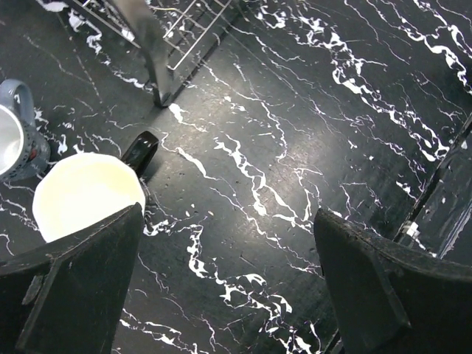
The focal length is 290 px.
Given the gripper's current pointing direction, how far ahead of the fingertips is the mug at 25,151 (cm)? Leave out the unit.

9.5

Side offset from my fingertips to the mug at 25,151 (cm)? Leave out the unit. Count right as positive.

-17.7

